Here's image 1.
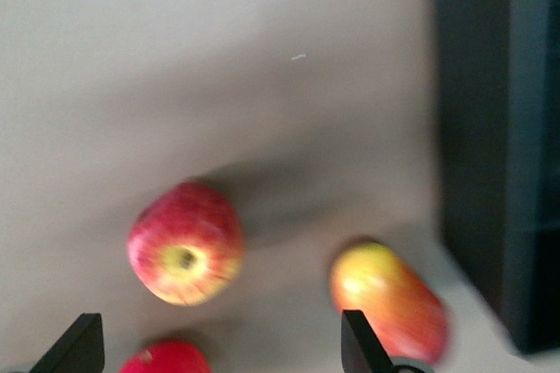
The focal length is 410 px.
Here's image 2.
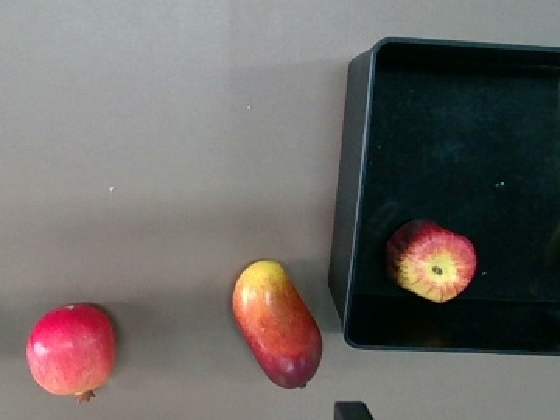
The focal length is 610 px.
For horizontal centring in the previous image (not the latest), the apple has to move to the right.
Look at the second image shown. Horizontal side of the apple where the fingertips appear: left
